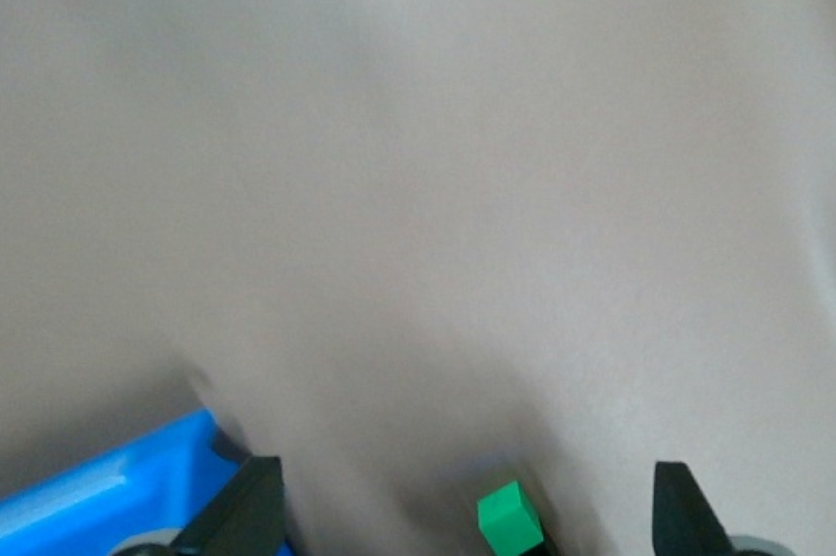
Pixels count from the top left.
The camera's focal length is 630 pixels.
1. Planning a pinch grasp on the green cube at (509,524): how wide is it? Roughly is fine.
Approx. 4 cm.
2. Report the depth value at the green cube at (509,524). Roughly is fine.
Approx. 44 cm.
